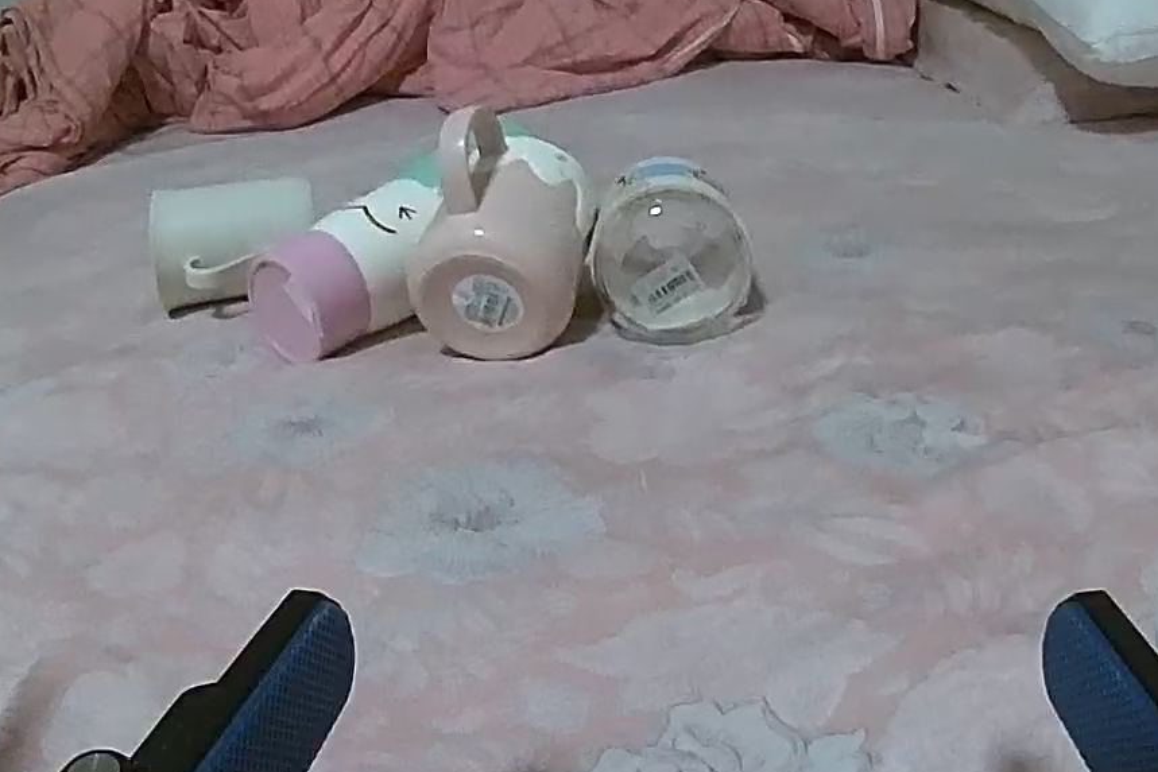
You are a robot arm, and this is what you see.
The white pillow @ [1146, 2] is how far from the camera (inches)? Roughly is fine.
Roughly 29 inches from the viewpoint.

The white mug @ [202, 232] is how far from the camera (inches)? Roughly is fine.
Roughly 18 inches from the viewpoint.

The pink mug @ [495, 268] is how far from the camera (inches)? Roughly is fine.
Roughly 15 inches from the viewpoint.

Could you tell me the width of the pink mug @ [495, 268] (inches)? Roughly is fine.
Something like 3 inches.

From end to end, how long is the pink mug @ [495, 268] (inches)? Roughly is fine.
That's around 5 inches.

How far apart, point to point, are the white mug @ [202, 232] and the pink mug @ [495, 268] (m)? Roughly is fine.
My estimate is 0.23 meters.

